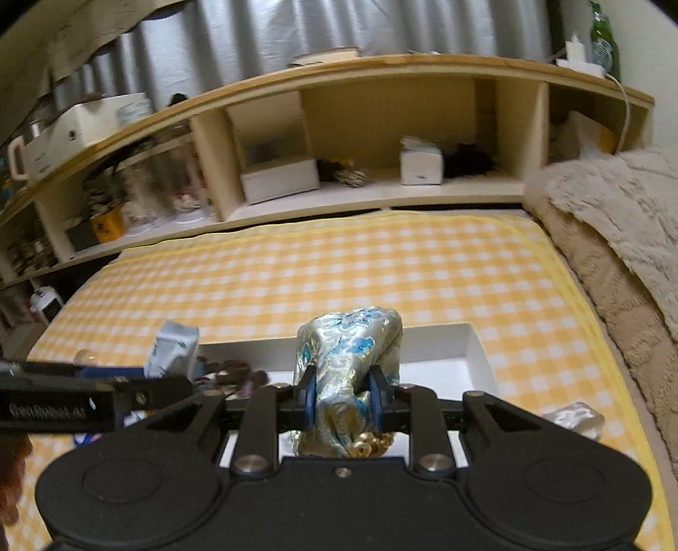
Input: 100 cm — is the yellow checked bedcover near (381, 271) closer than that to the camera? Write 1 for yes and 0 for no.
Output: 1
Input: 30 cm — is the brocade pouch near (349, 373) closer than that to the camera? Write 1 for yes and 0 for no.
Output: 1
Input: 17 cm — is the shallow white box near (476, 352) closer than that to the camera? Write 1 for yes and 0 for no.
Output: 0
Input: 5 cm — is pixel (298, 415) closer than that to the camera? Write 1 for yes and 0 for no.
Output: 0
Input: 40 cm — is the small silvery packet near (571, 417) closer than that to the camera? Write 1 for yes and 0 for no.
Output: 1
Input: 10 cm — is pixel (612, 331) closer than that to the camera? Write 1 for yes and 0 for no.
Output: 0
